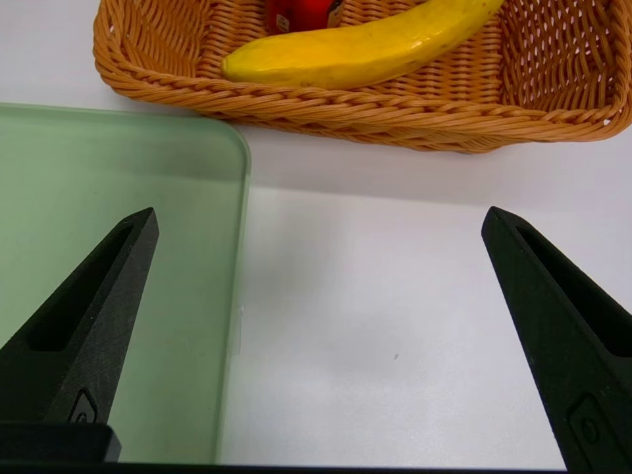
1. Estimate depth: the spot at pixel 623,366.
74 mm.
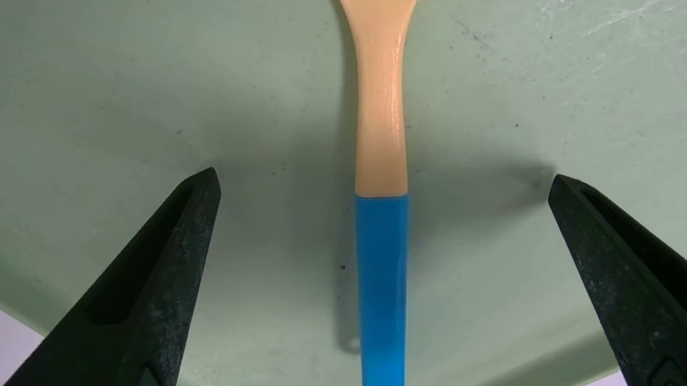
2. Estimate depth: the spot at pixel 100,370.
65 mm.
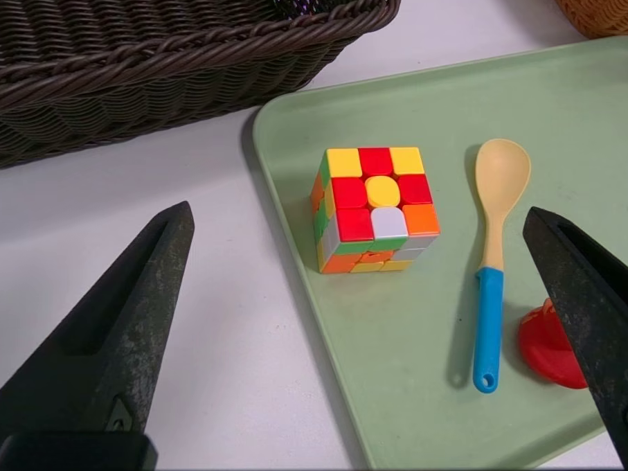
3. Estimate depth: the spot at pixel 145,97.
245 mm.
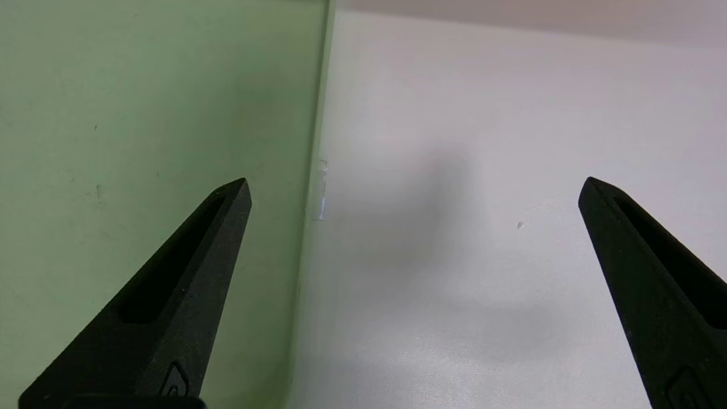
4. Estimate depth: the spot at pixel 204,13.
234 mm.
